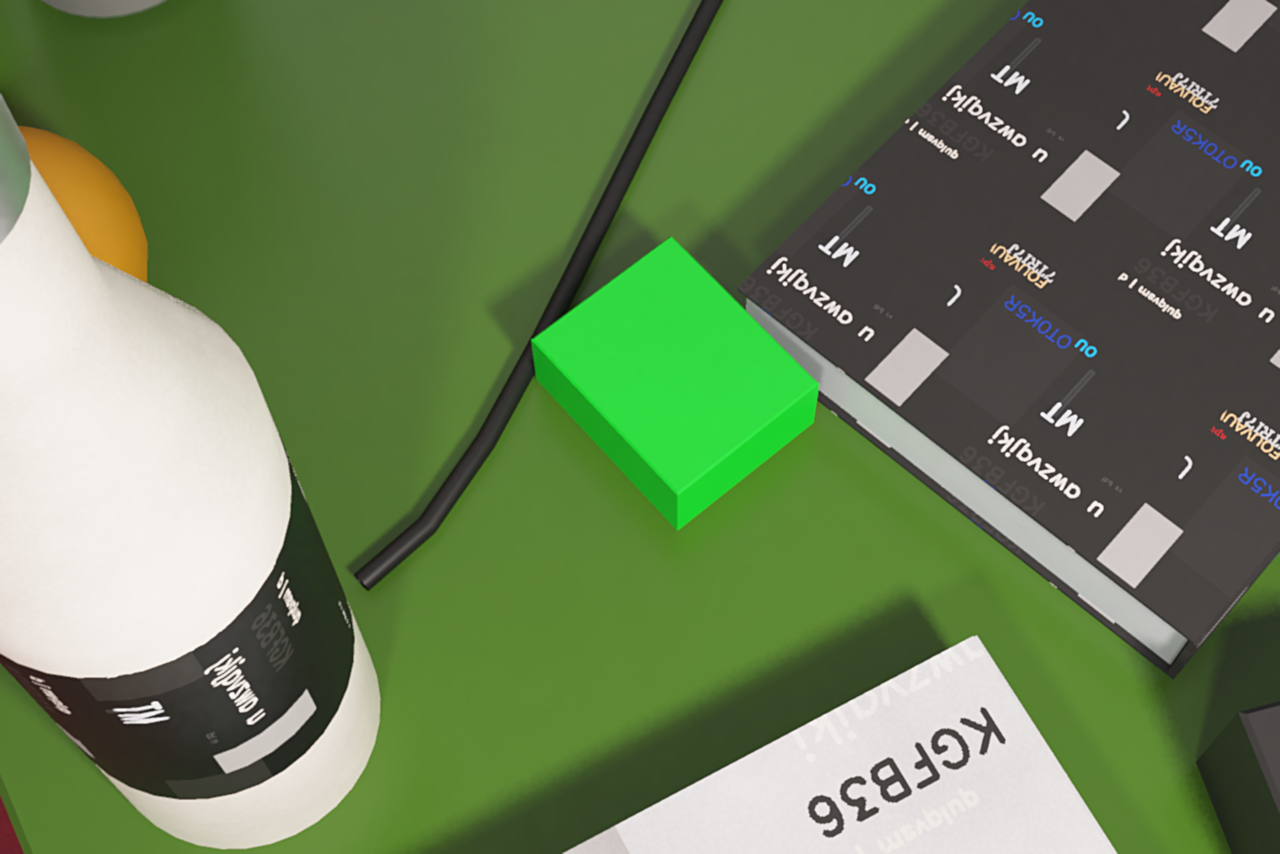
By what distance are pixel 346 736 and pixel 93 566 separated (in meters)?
0.126

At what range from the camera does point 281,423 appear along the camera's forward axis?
1.535ft

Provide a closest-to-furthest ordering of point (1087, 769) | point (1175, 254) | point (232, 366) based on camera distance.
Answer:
point (232, 366) → point (1087, 769) → point (1175, 254)

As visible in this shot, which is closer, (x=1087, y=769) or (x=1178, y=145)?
(x=1087, y=769)

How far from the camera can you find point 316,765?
402mm

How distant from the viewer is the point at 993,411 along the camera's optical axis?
0.441 metres

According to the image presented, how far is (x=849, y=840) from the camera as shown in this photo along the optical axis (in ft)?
1.309

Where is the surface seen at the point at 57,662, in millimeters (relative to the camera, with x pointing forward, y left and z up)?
(315, 92, -37)

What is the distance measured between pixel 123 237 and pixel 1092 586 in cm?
22.8

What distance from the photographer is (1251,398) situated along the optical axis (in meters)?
0.442

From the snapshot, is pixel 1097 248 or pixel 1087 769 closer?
pixel 1087 769

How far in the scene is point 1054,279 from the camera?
45.6 centimetres

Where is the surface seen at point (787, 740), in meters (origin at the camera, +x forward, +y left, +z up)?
(0.408, -0.030, -0.064)

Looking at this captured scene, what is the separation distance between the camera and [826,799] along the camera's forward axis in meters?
0.403

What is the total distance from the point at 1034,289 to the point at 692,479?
91 mm

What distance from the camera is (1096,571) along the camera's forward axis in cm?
43.2

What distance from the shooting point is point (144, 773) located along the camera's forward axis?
373 mm

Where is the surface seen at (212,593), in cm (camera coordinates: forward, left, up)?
(31.2, 6.7, -2.6)

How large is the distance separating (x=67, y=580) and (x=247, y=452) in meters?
0.033

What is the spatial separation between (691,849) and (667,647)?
0.057 m

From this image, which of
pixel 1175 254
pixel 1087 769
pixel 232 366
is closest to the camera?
pixel 232 366

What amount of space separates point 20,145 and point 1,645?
0.339 feet
